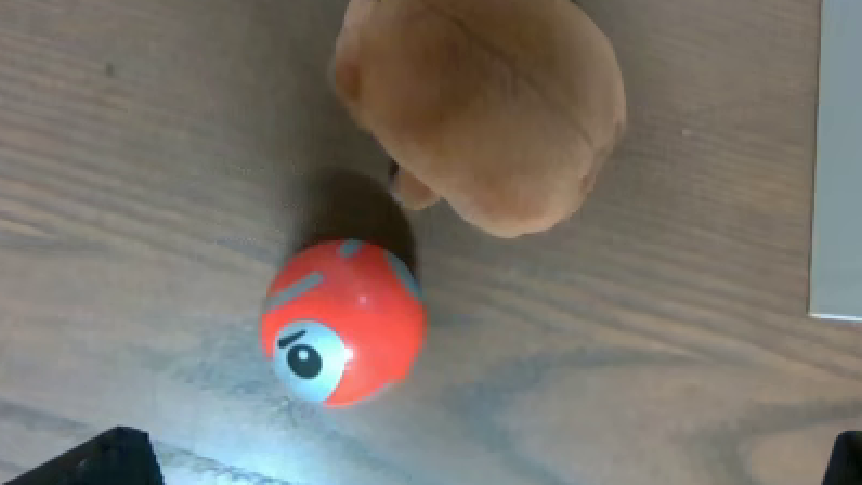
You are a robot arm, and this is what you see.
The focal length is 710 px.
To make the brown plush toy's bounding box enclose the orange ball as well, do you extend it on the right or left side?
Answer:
left
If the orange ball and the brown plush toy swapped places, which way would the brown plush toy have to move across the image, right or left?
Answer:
left
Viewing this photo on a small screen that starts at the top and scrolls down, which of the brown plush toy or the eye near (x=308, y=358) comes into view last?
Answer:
the eye
